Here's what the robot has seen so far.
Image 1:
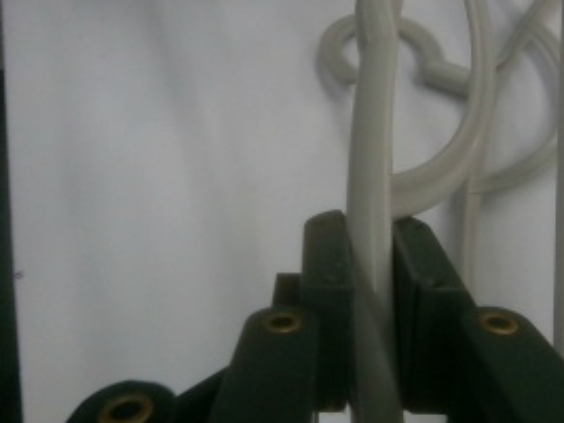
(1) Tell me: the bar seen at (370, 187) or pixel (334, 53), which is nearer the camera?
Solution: The closer one is the bar seen at (370, 187).
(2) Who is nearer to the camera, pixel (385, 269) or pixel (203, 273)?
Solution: Pixel (385, 269) is closest.
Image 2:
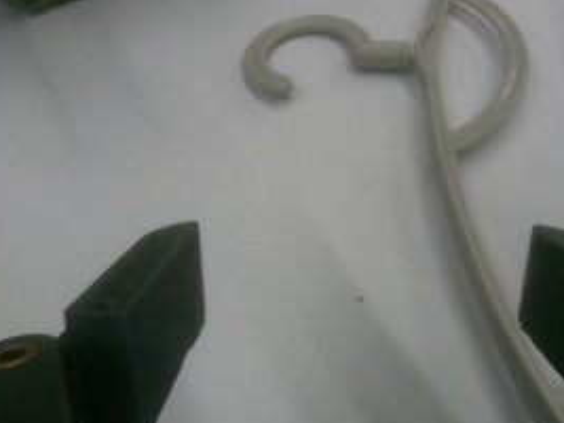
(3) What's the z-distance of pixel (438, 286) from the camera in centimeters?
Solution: It's 16.1 centimeters away.
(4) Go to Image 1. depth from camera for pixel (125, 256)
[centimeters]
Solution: That's 20.1 centimeters.
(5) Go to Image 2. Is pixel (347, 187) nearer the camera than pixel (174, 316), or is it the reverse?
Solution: Pixel (174, 316) is closest.
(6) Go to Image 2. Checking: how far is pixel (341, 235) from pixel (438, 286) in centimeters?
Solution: Somewhere around 4.1 centimeters.
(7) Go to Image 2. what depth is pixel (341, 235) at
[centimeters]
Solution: The camera is 17.7 centimeters from pixel (341, 235).
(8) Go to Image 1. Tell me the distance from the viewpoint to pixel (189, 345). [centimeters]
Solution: Maybe 18.4 centimeters.
